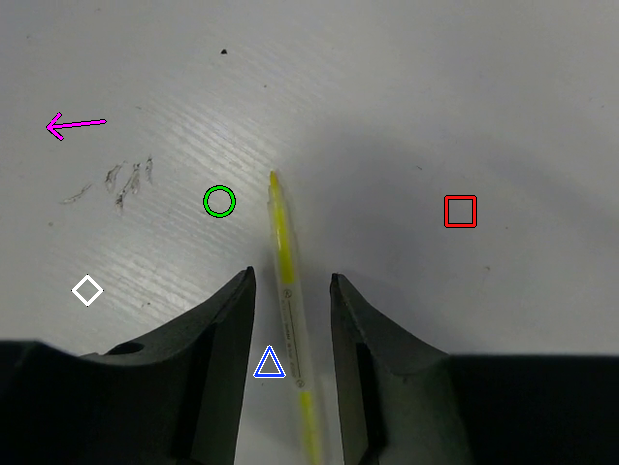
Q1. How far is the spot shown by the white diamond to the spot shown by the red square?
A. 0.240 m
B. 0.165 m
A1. B

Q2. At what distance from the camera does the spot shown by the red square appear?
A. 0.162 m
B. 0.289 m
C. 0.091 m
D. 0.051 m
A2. A

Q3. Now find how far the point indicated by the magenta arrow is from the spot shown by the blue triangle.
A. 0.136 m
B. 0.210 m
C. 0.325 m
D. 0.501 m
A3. A

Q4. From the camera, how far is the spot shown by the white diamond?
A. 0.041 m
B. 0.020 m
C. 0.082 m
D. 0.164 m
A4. D

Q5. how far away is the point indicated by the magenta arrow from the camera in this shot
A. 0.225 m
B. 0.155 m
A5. B

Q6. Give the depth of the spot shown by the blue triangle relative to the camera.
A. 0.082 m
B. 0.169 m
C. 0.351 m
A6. B

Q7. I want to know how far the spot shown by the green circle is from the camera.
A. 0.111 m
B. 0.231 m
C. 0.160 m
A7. C

